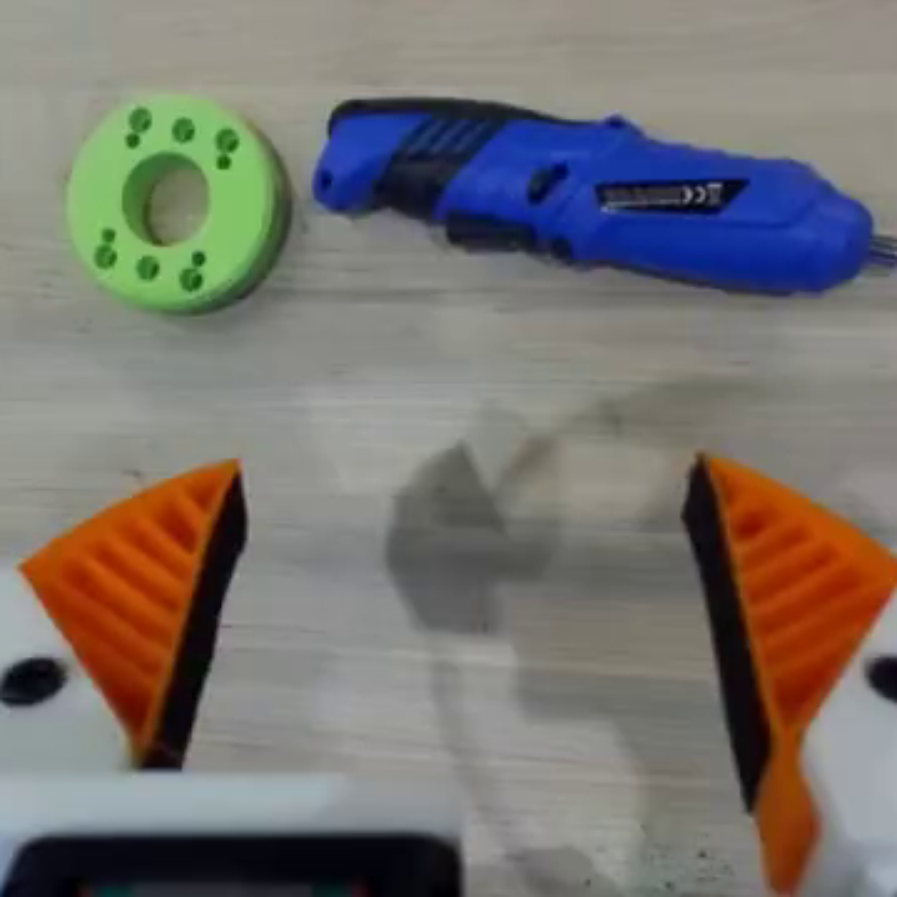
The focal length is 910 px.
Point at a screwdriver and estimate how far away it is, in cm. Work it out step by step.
Position in the image: (589, 195)
Edge pixels: (614, 266), (636, 128)
Size in pixels = sqrt((636 - 614)^2 + (266 - 128)^2) = 140 px
True size: about 4.9 cm
Distance = focal length * true size / size in pixels = 910 * 4.9 / 140 = 31.9 cm
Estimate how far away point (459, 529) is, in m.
0.37
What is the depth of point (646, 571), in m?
0.36
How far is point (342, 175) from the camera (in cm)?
34.0
